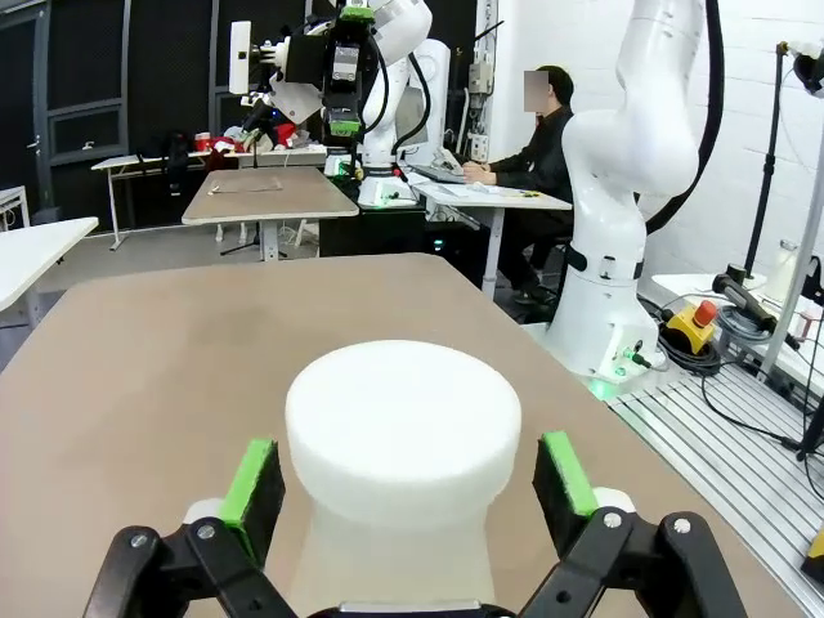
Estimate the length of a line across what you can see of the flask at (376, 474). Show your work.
Actual size: about 4.4 cm
Edge pixels: (298, 477), (512, 470)
Apparent size = sqrt((512 - 298)^2 + (477 - 470)^2) = 214 px
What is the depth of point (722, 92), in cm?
46.8
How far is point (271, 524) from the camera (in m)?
0.119
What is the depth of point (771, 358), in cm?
66.7
